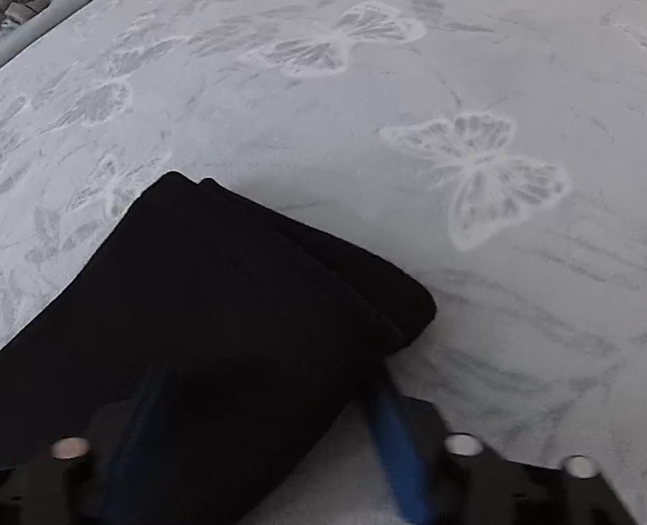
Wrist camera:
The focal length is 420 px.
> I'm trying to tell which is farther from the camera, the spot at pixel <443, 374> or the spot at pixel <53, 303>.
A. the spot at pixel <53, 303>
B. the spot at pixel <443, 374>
A. the spot at pixel <53, 303>
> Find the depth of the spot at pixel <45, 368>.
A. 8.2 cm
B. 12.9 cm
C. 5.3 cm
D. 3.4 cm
B. 12.9 cm
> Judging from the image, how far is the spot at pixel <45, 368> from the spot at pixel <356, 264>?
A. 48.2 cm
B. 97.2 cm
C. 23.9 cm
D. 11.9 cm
D. 11.9 cm
